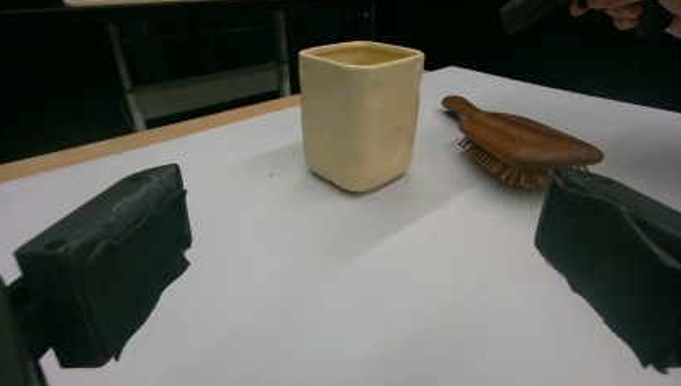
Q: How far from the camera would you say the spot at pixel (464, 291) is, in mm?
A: 218 millimeters
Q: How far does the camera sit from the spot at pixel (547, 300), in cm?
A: 21.3 centimeters
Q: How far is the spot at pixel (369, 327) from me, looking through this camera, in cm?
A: 19.4 centimeters
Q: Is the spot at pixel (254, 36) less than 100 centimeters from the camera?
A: No
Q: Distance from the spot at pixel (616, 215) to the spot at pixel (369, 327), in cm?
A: 15.0 centimeters
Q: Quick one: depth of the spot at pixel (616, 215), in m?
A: 0.066 meters
